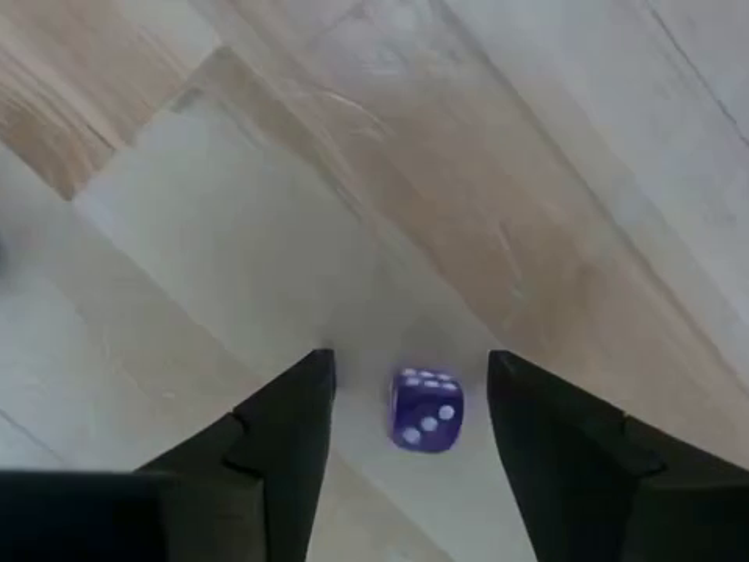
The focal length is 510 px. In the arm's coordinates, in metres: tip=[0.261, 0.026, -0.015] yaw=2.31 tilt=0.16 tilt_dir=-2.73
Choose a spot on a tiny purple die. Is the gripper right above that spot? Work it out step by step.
Tiny purple die: at (426, 409)
Spot straight below the gripper: (412, 369)
Offset right in the picture ~ 0.002 m
Offset up in the picture ~ -0.006 m
Picture right, in the arm's axes = (cos(yaw), sin(yaw)) = (cos(2.31), sin(2.31)) = (-0.674, 0.739)
Picture up, in the arm's axes = (-sin(yaw), cos(yaw)) = (-0.739, -0.674)
Move = offset right * picture right + offset up * picture up = 0.002 * (-0.674, 0.739) + (-0.006) * (-0.739, -0.674) = (0.003, 0.006) m
Goal = tip + move = (0.261, 0.026) + (0.003, 0.006) = (0.264, 0.032) m
Distance to move = sqrt(0.003**2 + 0.006**2) = 0.007 m
Lined up (within 0.02 m)? 0.007 < 0.02, so yes
